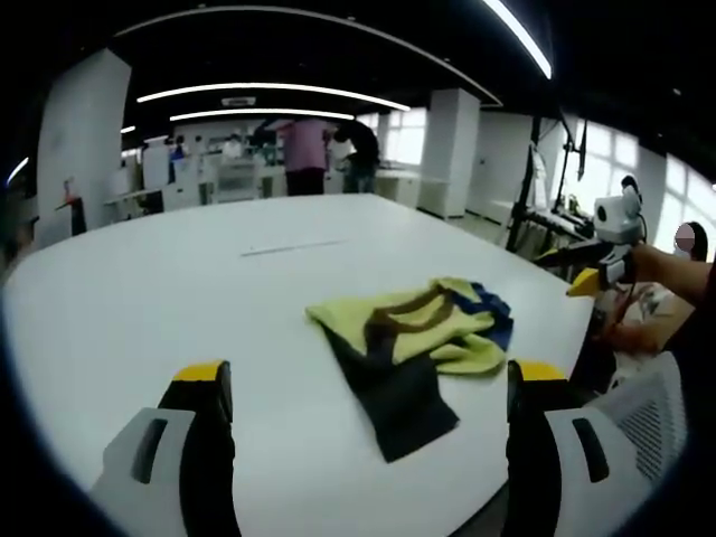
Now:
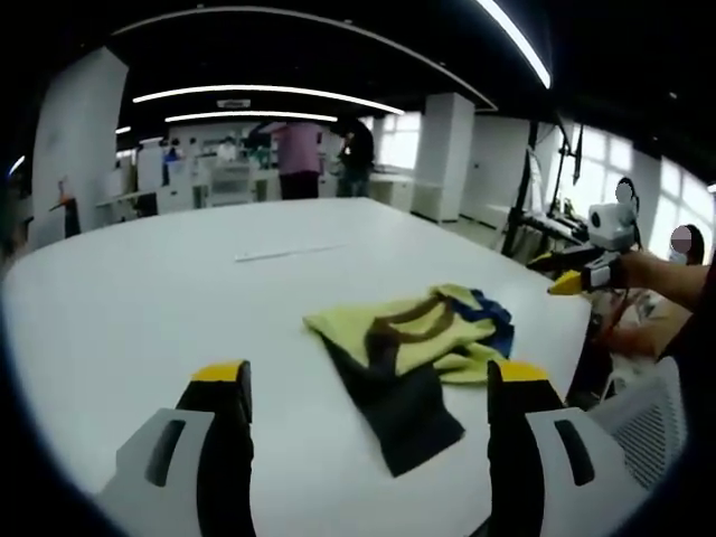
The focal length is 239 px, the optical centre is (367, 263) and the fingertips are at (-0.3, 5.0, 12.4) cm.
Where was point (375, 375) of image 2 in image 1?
[373, 363]
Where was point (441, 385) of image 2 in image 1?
[437, 375]
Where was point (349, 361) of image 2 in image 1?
[349, 351]
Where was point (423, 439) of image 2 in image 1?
[419, 427]
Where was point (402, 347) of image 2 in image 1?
[400, 337]
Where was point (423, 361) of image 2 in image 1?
[420, 351]
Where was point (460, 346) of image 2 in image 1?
[457, 337]
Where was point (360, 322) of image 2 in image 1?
[361, 313]
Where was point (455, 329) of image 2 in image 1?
[454, 320]
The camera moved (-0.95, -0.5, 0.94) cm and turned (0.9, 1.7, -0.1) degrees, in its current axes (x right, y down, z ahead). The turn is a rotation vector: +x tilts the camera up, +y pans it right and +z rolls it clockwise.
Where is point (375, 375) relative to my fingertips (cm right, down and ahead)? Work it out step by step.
Match in image 1: (373, 363)
Lens distortion: small
Corrected for the turn = (373, 363) rotated by (-0.9, -1.7, 0.1) degrees = (366, 367)
Parallax in x = 366 - 375 = -9 px, too small to triangulate
Estimated depth ≈ 23.1 cm
Right of the camera ≈ 0.8 cm
Down from the camera ≈ 11.8 cm
From the fingertips = (right, down, depth) - fingertips = (0.8, 11.8, 23.1) - (-0.3, 5.0, 12.4) = (1.1, 6.8, 10.7) cm
If I closed now, would that point be between the fingertips? no
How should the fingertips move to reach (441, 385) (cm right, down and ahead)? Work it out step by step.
Match in image 1: (437, 375)
Lens distortion: too large to triangulate
Estimated depth ≈ 22.9 cm
Right of the camera ≈ 8.1 cm
Down from the camera ≈ 13.5 cm
From the fingertips = (right, down, depth) - fingertips = (8.1, 13.5, 22.9) - (-0.3, 5.0, 12.4) = (8.4, 8.5, 10.5) cm
If I closed now, would that point be between the fingertips? no
